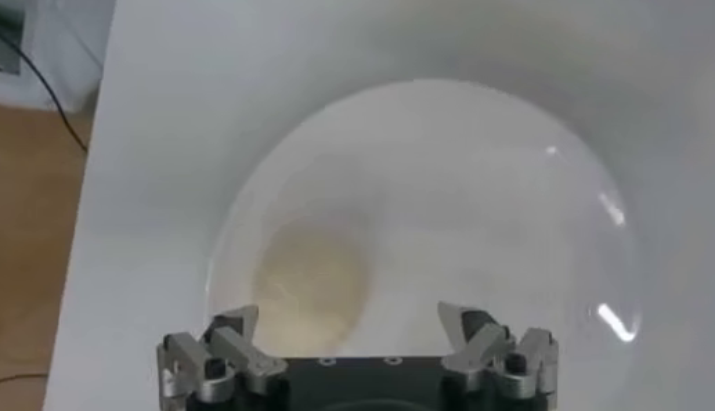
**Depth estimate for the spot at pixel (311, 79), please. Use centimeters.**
~31.9 centimeters

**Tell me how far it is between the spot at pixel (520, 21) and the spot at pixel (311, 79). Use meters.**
~0.161 meters

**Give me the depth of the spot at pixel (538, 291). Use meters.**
~0.357 meters

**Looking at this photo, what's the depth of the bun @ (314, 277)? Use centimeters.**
~32.4 centimeters

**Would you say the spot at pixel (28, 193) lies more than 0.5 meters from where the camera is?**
Yes

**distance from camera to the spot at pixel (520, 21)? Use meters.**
~0.344 meters

